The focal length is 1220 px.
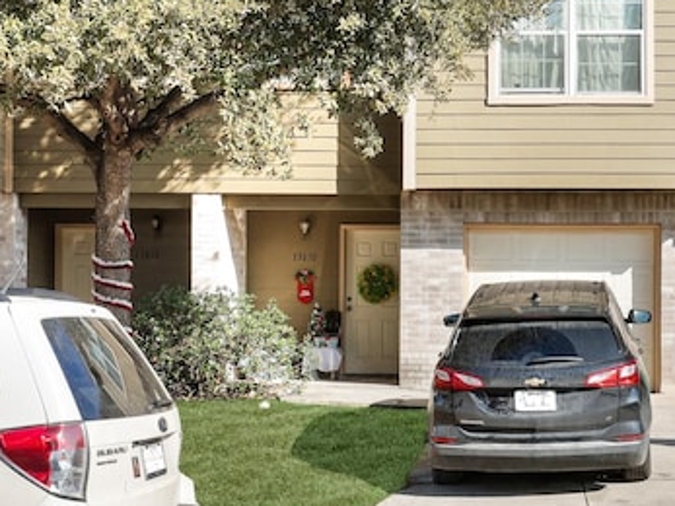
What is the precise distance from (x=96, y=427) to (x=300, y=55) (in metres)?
6.27

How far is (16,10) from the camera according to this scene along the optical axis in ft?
32.8

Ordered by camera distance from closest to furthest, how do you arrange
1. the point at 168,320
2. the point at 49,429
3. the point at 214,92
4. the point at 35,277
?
the point at 49,429 < the point at 214,92 < the point at 168,320 < the point at 35,277

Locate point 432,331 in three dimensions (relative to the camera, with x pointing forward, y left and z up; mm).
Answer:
(15569, -1213, -1001)

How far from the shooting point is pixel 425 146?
15071mm

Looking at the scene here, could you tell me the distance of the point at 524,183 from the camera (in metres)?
14.9

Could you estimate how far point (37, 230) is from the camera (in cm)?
1760

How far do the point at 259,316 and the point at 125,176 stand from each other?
3153 millimetres

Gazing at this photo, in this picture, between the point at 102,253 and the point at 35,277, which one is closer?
the point at 102,253

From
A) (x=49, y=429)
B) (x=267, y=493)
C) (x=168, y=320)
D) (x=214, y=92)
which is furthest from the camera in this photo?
(x=168, y=320)

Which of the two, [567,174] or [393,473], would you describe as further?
[567,174]

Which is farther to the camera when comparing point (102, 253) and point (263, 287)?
point (263, 287)

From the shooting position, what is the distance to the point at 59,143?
1610 cm

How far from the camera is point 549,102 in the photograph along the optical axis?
1491cm

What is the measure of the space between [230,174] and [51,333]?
10.7 metres

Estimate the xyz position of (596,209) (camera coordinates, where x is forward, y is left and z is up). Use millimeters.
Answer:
(15278, -3270, 549)

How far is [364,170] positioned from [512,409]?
725 cm

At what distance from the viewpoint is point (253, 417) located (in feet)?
41.6

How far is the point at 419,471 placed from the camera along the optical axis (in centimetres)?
1044

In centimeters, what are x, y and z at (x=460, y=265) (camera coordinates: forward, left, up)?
(1551, -156, -16)

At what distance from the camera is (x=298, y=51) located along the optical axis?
11.0m

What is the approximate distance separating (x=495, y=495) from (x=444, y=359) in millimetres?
1106

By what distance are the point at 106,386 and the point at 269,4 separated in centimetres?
601
